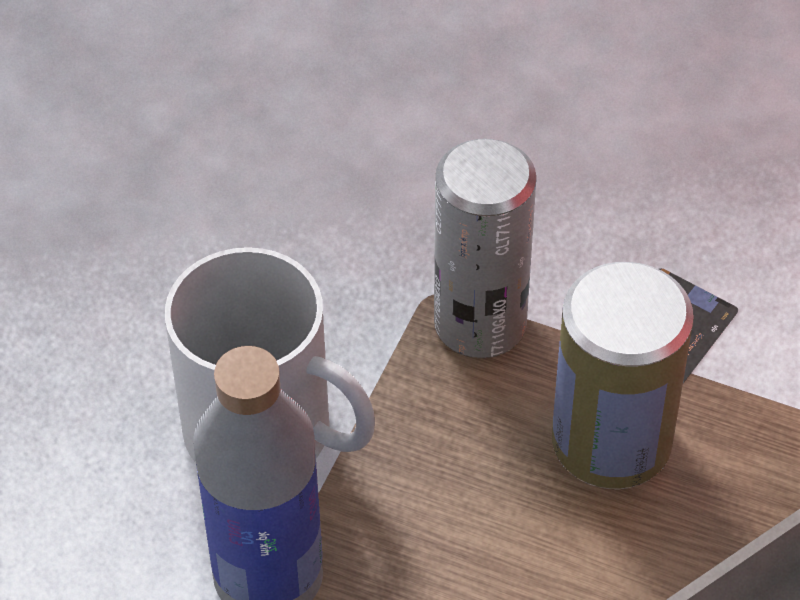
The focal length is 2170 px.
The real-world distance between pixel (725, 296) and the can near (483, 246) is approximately 184 mm.
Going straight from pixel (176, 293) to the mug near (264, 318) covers 73 mm.
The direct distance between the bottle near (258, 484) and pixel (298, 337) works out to 174 mm.
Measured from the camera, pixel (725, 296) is 1252 mm away.
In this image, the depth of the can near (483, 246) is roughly 1141 mm.
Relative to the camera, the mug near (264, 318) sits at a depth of 1184 mm.
